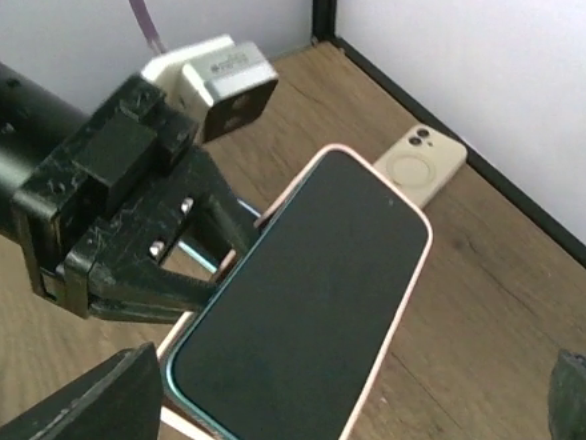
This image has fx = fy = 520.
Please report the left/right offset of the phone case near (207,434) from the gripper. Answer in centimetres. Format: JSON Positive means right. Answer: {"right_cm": -5.3}
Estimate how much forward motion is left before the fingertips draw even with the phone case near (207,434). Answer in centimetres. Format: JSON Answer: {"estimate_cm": 5.3}
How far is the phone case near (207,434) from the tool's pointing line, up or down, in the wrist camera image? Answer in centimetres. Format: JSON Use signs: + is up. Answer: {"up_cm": -7.6}
